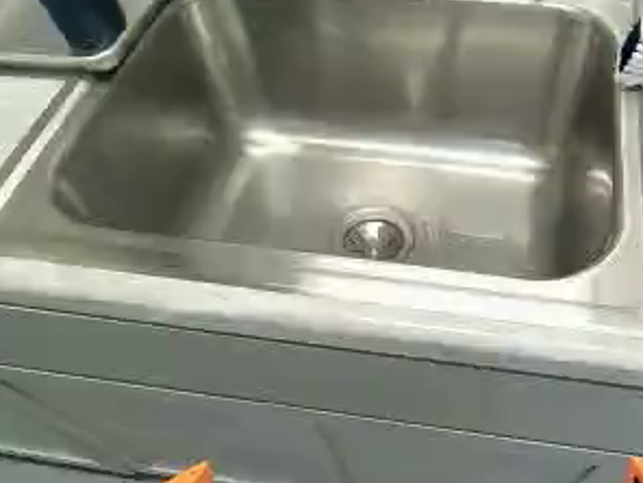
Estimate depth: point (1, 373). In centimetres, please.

Somewhere near 71.4 cm.

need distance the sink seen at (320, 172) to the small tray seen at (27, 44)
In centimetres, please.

36.7 cm

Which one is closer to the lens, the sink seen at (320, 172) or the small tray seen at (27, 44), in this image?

The small tray is closer to the camera.

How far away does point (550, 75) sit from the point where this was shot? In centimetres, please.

68.3 cm, roughly.

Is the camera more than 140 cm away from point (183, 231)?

no

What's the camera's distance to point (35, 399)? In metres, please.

Close to 0.796 m.

